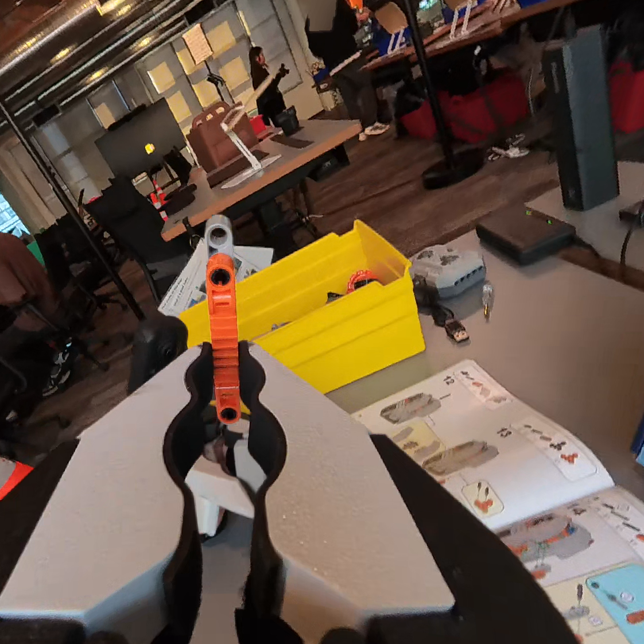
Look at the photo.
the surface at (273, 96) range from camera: 428.6 cm
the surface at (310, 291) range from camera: 67.9 cm
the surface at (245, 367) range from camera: 12.1 cm
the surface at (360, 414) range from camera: 46.7 cm
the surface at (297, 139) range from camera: 206.4 cm
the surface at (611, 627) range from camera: 24.4 cm
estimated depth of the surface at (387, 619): 6.1 cm
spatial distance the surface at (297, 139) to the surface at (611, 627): 204.4 cm
